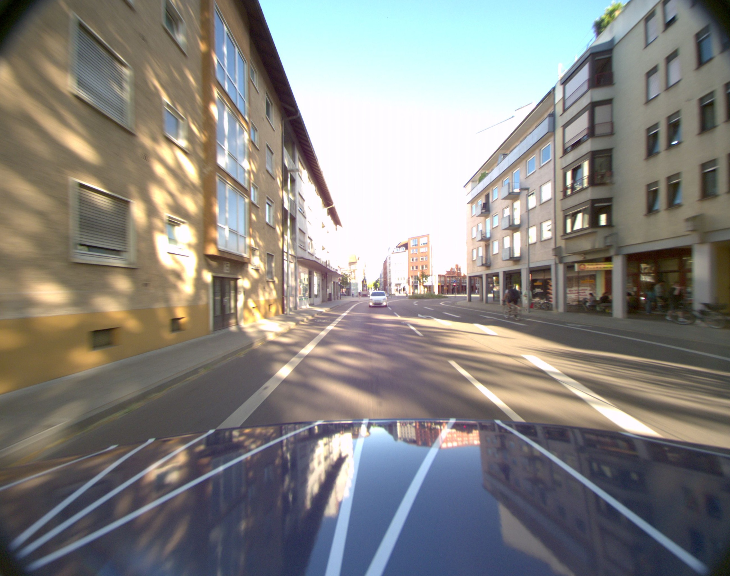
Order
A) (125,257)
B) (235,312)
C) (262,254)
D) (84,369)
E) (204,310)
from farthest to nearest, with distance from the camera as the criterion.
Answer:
(262,254)
(235,312)
(204,310)
(125,257)
(84,369)

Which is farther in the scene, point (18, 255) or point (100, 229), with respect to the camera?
point (100, 229)

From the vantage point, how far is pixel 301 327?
11.8 m

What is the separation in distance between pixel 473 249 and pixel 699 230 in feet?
74.1

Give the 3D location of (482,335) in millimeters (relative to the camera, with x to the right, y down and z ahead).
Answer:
(4197, 1600, 9238)

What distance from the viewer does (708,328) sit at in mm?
9660

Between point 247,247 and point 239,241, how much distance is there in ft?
1.19

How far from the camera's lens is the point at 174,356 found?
20.6ft

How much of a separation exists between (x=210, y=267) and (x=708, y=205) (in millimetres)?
18509

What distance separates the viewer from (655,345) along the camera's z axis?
7.96 metres

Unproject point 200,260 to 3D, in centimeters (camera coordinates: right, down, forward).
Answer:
(-517, -96, 798)

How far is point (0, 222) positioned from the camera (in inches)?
144

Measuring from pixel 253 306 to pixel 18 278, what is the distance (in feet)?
25.6

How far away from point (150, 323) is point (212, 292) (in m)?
2.80

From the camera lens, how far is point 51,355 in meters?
4.22

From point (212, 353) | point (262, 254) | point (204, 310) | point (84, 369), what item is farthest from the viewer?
point (262, 254)

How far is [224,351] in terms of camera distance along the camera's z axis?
6.81m

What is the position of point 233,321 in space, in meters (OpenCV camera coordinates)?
(-5.27, 1.23, 10.15)

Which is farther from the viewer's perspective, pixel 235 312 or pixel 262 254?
pixel 262 254

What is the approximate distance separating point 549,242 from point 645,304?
21.3 ft

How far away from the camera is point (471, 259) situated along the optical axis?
32963 mm

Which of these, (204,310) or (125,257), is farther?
(204,310)

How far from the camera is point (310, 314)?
16.2m
